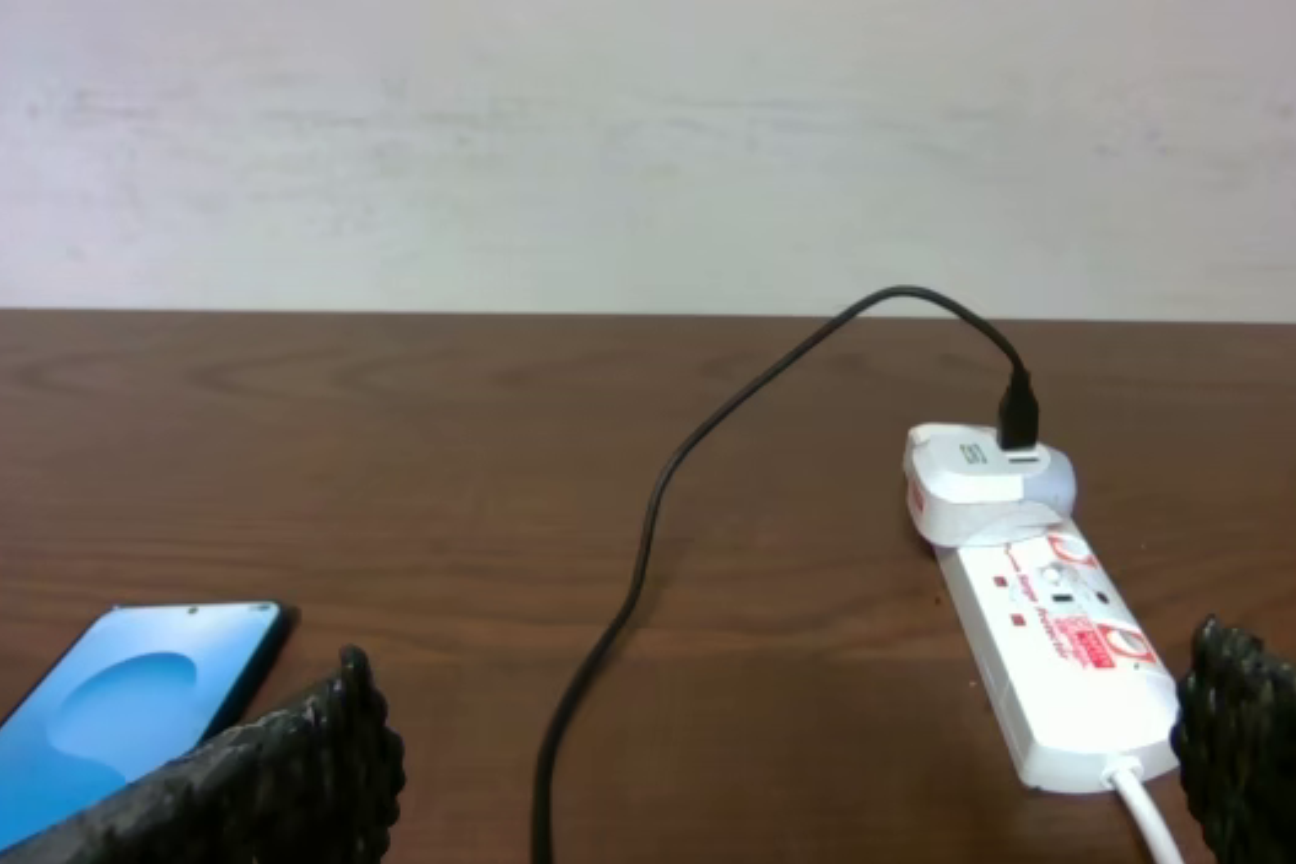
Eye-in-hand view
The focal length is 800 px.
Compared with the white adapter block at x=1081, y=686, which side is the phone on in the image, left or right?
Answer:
left
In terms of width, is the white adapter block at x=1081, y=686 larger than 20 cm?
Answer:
nope
